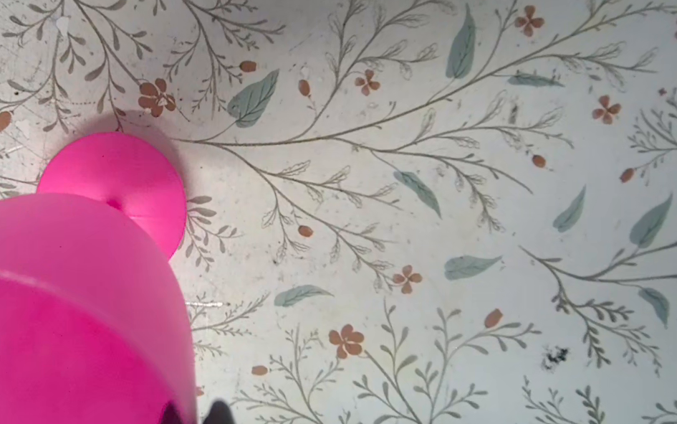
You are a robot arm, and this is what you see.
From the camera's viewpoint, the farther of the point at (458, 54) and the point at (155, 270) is the point at (458, 54).
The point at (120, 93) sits 22.2 cm from the camera.
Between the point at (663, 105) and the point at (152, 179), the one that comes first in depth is the point at (152, 179).
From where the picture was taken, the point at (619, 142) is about 30.8 cm away.
